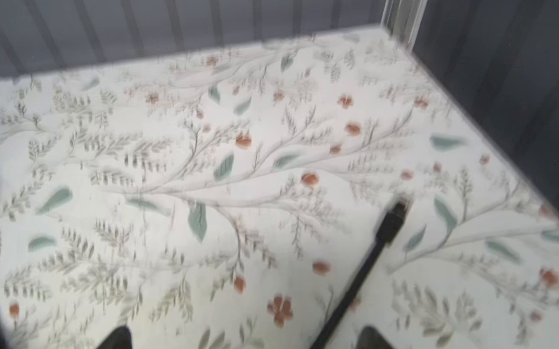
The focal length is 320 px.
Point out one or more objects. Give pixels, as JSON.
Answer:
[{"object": "black cable", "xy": [339, 314]}]

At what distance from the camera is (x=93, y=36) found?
0.399 metres

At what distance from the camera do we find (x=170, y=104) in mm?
339

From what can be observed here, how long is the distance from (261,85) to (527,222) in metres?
0.260

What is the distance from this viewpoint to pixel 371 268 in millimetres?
228

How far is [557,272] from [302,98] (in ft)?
0.775

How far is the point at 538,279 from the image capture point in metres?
0.227

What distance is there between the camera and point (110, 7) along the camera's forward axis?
1.242ft

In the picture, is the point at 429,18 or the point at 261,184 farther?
the point at 429,18

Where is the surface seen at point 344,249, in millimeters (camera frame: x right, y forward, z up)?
(44, 237, -50)

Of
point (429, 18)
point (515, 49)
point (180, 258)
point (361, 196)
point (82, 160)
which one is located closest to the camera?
point (180, 258)

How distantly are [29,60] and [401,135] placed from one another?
1.584ft

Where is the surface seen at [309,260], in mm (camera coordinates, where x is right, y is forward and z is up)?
(19, 232, -56)

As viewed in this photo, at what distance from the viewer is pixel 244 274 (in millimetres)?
224

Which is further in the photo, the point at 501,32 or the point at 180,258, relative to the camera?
the point at 501,32

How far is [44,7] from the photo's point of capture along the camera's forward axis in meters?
0.361

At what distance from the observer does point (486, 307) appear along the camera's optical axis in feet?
0.707

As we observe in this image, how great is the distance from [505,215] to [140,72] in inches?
15.37
